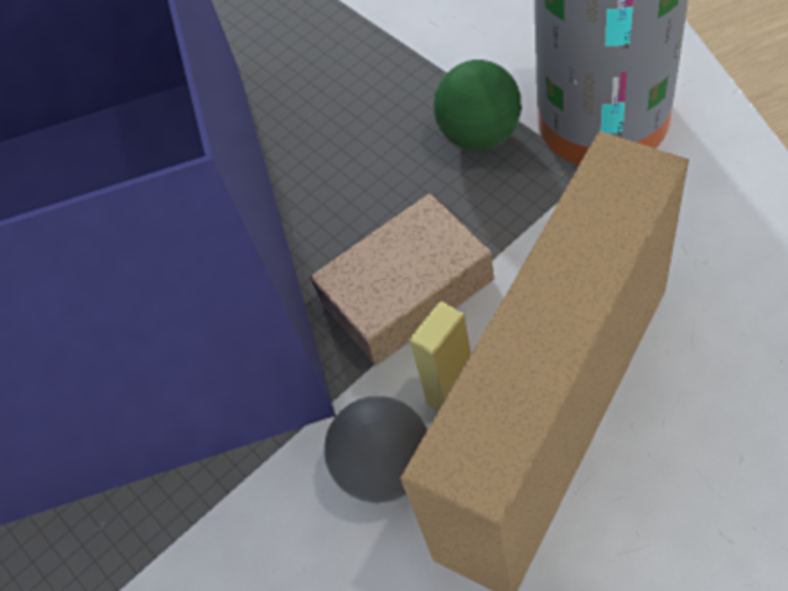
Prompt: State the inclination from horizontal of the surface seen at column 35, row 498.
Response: 90 deg

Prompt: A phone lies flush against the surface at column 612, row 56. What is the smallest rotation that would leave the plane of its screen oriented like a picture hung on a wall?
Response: 0 deg

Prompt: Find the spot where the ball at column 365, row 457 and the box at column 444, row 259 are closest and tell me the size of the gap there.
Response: 2.8 cm

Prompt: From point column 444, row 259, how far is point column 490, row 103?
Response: 8.1 cm

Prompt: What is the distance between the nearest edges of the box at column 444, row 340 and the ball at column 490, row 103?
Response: 11.2 cm

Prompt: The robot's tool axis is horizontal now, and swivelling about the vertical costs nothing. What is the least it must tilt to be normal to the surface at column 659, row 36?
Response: 0 deg

